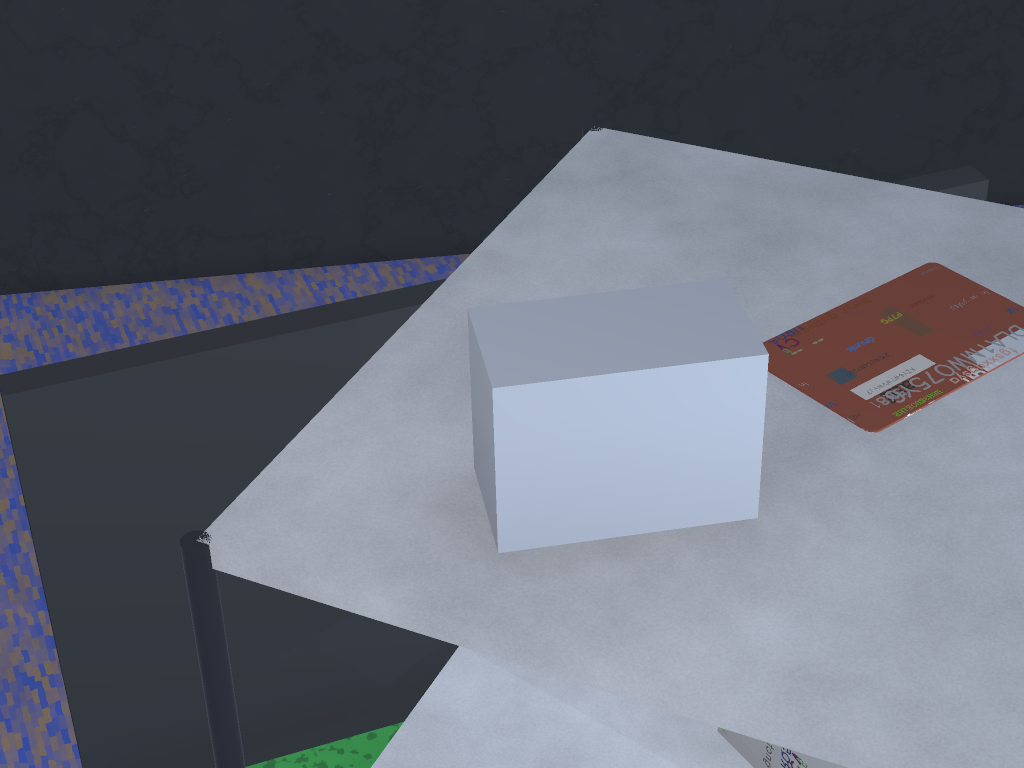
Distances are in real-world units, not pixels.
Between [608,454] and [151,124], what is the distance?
270.6 cm

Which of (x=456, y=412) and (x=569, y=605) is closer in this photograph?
(x=569, y=605)

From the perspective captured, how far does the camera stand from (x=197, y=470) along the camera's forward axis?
997 mm

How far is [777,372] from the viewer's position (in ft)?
1.807

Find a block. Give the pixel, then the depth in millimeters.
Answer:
(616, 413), 467 millimeters

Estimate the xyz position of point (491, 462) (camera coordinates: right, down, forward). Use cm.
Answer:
(-0.5, 2.0, 47.5)

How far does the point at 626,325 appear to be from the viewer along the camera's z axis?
1.567ft

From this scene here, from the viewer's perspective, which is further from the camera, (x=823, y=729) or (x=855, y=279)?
(x=855, y=279)

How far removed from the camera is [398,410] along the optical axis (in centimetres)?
54.0

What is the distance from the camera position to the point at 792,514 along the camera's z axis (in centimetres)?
49.6

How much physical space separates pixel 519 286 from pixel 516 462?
0.449ft

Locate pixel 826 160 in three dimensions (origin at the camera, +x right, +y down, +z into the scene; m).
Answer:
(0.561, -0.398, 3.281)

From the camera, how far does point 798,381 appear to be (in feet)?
1.793

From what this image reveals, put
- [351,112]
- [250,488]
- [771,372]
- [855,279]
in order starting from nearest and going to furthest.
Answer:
[250,488] → [771,372] → [855,279] → [351,112]

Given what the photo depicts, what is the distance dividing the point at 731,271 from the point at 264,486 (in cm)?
17.9

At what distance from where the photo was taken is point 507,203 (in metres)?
3.243

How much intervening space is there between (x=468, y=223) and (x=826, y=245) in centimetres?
265.8

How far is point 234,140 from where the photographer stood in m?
3.104
